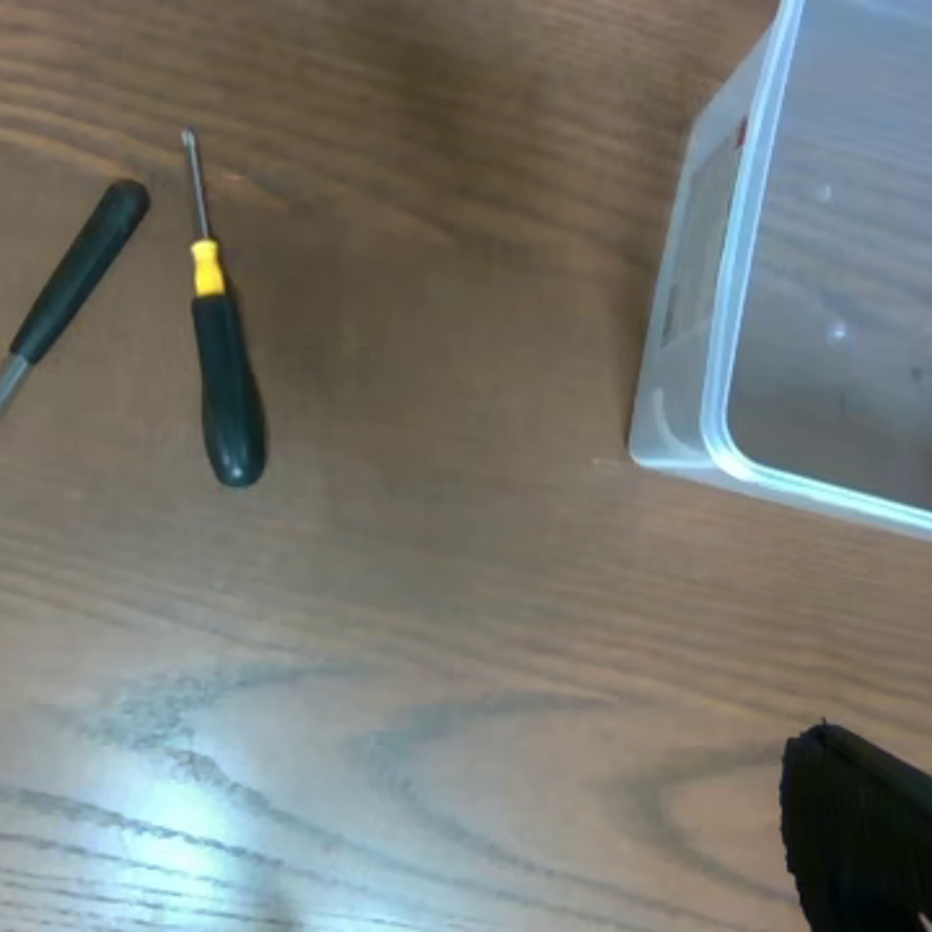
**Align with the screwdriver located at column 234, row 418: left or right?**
Left

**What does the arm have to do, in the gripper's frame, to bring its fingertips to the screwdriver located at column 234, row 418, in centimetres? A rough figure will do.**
6 centimetres left; 6 centimetres down; 23 centimetres forward

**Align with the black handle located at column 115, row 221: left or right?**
Left

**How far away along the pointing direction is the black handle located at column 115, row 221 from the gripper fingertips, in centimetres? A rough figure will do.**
28 centimetres

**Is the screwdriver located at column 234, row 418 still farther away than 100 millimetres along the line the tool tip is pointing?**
Yes

